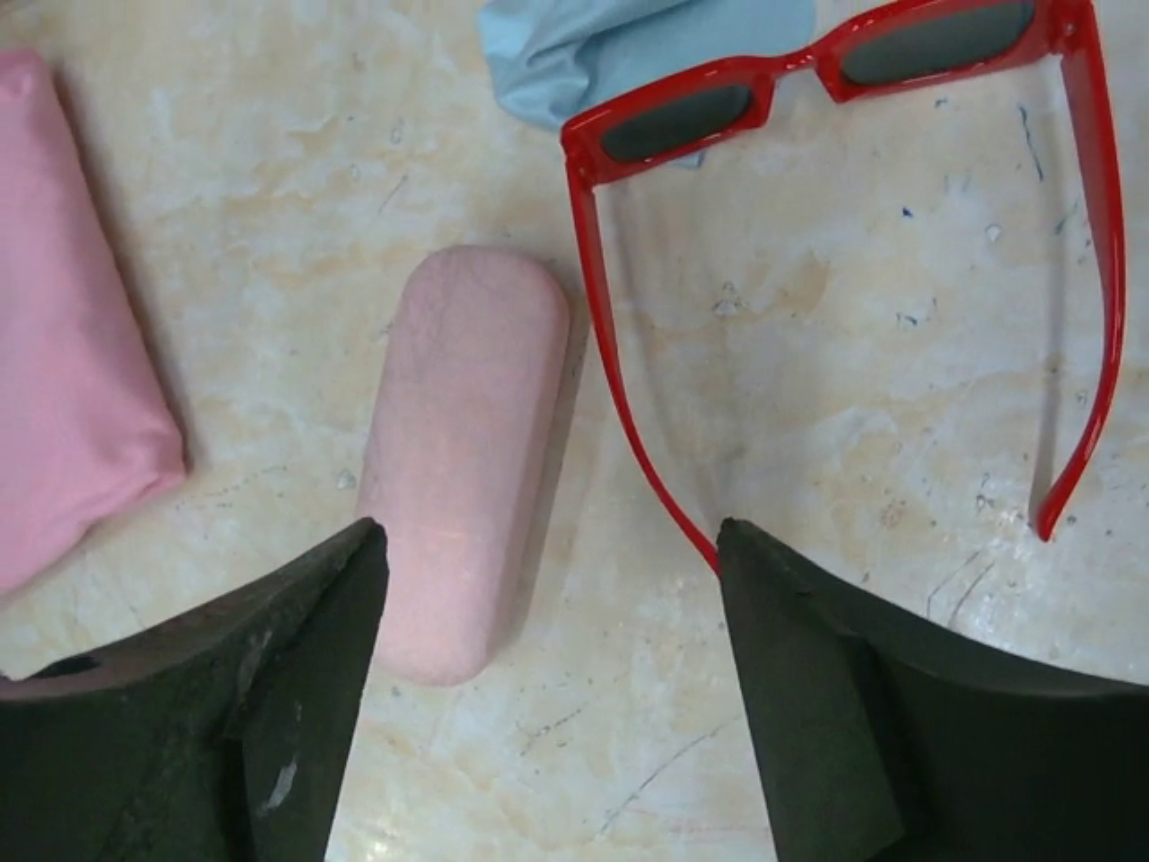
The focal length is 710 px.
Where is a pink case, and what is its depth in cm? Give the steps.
Position in the image: (469, 390)
Edges: (411, 677), (496, 251)
Size in the image = sqrt((496 - 411)^2 + (677 - 251)^2) = 434 px
Actual size ≈ 15.3 cm
Distance from the camera = focal length * actual size / size in the image = 710 * 15.3 / 434 = 25.0 cm
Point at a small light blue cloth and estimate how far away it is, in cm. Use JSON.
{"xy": [561, 54], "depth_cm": 24.4}
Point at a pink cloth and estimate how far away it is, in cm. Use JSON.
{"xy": [90, 435], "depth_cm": 31.4}
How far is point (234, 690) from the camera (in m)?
0.079
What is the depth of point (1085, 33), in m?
0.181
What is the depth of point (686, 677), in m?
0.249
